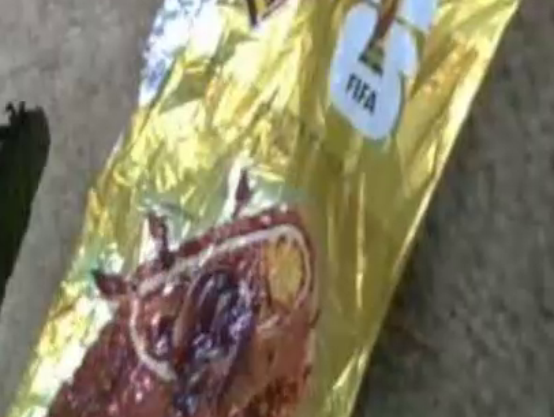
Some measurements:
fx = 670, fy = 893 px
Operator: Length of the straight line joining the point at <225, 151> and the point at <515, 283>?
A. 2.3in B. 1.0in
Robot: A.
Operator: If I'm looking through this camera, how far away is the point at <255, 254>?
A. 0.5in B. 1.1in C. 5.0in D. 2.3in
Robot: C.
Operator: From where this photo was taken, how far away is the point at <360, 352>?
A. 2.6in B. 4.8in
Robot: B.
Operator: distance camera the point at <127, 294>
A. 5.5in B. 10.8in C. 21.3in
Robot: A.
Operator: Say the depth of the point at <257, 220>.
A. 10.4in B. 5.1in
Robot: B.
